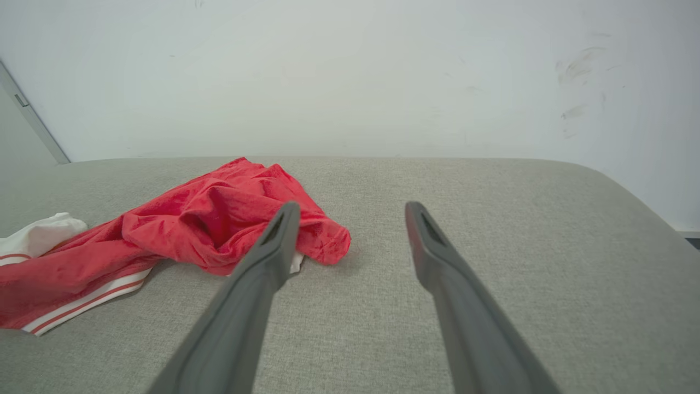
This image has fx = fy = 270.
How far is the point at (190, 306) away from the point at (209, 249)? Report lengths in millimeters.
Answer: 55 millimeters
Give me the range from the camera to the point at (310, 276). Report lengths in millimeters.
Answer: 247 millimeters
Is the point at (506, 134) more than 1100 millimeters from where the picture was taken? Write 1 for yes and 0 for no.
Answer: 0
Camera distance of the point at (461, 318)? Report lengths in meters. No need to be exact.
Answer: 0.06 meters
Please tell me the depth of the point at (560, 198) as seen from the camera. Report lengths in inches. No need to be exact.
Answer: 13 inches
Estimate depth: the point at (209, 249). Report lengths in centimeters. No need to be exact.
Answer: 23 centimeters
